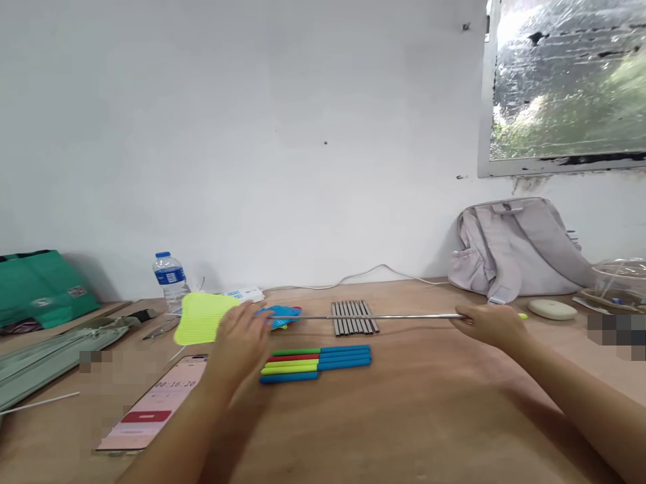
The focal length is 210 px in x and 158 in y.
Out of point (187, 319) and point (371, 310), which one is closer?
point (187, 319)

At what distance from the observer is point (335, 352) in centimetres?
39.0

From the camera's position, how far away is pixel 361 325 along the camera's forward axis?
1.560 feet

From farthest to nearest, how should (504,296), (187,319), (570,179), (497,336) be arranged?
(570,179) → (504,296) → (187,319) → (497,336)

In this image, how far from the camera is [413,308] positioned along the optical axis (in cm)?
53.3

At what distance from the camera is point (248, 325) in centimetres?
31.6

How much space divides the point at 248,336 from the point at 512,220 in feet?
2.618

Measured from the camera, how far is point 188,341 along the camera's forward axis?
360mm

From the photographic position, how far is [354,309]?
0.553 metres

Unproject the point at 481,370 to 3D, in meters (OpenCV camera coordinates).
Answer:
(0.256, 0.275, 0.327)

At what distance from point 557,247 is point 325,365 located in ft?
2.311

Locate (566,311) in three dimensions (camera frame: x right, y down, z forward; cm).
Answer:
(53.0, 20.0, 43.0)

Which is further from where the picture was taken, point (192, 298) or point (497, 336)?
point (192, 298)

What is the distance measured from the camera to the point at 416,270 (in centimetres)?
72.2

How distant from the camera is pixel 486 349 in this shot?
0.367 meters

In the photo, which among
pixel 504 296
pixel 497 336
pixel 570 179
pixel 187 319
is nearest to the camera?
pixel 497 336

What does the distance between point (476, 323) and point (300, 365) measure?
0.997ft

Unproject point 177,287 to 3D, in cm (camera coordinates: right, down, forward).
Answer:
(-42.7, 18.1, 66.3)

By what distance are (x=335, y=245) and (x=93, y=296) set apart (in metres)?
0.859

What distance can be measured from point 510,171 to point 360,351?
882 mm

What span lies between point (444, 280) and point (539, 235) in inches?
11.97

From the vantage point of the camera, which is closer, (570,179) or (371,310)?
(371,310)

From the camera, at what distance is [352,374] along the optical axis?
1.138ft
